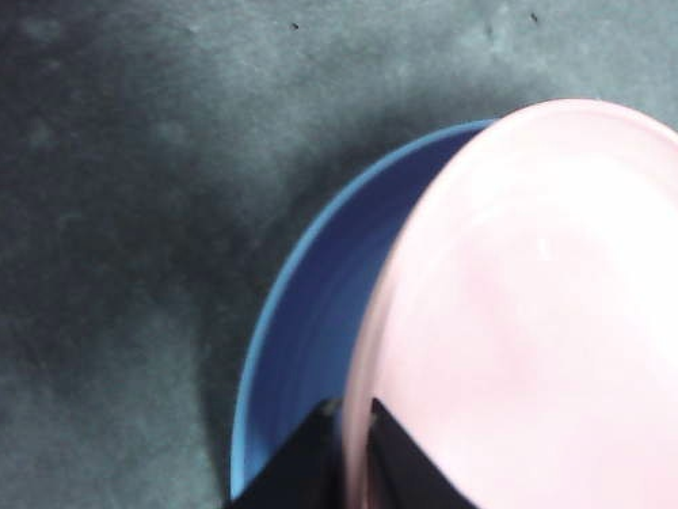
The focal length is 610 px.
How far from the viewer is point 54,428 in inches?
6.51

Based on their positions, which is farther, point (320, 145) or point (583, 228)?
point (320, 145)

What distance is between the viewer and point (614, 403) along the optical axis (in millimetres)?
157

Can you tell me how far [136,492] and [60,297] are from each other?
0.057 meters

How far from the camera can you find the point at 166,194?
0.605 feet

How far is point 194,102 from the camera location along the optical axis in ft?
0.629

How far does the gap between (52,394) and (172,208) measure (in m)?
0.061

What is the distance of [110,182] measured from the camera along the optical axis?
0.180 m

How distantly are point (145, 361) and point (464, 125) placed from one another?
0.122 m

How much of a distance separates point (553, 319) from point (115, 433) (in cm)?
12.0

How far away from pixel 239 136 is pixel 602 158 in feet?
0.355

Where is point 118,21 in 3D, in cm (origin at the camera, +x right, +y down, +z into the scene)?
(-6.6, -7.0, 18.9)

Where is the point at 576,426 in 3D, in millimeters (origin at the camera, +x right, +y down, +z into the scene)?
(58, 42, 148)

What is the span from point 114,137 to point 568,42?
0.569 feet

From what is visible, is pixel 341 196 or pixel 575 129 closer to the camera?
pixel 575 129

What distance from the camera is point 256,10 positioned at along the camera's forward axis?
20.4cm

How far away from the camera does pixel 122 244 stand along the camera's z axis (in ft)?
0.585

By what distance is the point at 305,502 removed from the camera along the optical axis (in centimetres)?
8.4

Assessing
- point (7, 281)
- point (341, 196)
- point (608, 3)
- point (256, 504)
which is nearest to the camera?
point (256, 504)

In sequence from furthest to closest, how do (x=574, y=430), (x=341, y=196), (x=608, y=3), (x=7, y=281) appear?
(x=608, y=3), (x=341, y=196), (x=7, y=281), (x=574, y=430)

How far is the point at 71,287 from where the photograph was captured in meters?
0.172

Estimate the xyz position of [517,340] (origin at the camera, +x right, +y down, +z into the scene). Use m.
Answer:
(0.042, 0.020, 0.144)

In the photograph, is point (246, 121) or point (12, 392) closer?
point (12, 392)
